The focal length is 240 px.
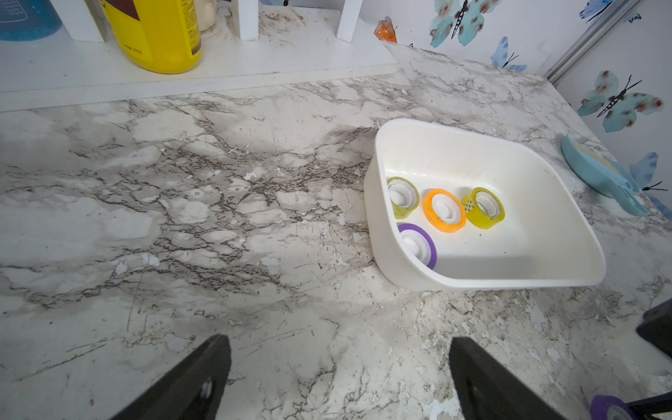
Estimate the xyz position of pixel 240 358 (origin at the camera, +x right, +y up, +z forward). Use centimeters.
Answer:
(-7.0, -9.6, 16.7)

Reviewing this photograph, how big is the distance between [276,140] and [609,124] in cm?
78.0

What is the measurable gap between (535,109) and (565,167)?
0.154 meters

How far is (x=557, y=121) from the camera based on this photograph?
1.659 feet

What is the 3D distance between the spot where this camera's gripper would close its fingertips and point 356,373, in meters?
0.112

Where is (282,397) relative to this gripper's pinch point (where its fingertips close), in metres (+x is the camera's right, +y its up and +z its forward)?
(-0.040, -0.069, 0.069)

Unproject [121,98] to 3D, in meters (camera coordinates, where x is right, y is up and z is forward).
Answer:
(-0.212, 0.106, 0.229)

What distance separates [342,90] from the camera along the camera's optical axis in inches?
13.37

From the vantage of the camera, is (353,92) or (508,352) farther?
(353,92)

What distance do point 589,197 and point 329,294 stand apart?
48.7 centimetres

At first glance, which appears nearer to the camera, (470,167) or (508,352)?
(508,352)

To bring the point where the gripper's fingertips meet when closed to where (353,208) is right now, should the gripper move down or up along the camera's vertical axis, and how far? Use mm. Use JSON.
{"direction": "up", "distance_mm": 56}

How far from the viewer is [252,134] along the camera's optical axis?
10.20 inches

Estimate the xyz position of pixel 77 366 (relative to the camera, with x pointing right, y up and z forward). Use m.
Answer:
(-0.159, -0.086, 0.143)

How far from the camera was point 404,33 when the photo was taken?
1.559 feet

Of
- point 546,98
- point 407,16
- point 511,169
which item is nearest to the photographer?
point 511,169

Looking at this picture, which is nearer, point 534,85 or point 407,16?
point 407,16

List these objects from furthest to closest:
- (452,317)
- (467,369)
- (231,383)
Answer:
(452,317)
(231,383)
(467,369)

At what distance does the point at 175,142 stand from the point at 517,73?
0.729 meters

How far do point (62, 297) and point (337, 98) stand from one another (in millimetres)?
321

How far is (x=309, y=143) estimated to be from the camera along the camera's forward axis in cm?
27.7

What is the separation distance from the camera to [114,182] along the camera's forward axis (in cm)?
19.6

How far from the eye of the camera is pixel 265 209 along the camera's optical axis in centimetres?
22.4

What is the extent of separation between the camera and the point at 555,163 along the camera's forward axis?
0.421 metres

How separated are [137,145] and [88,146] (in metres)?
0.034

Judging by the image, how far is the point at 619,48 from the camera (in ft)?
1.761

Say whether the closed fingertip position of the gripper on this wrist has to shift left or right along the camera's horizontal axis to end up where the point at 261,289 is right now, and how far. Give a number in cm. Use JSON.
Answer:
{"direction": "left", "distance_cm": 6.3}
